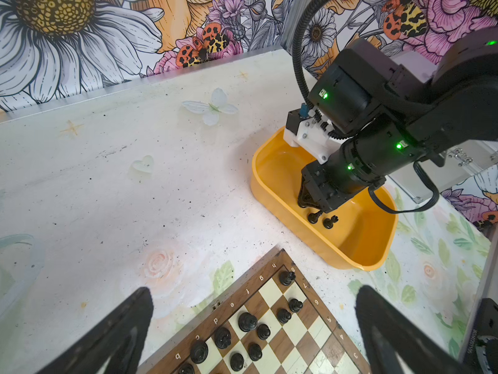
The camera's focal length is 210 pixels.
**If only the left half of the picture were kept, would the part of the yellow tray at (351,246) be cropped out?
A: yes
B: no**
A

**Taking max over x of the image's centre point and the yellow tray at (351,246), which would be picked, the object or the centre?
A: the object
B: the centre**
A

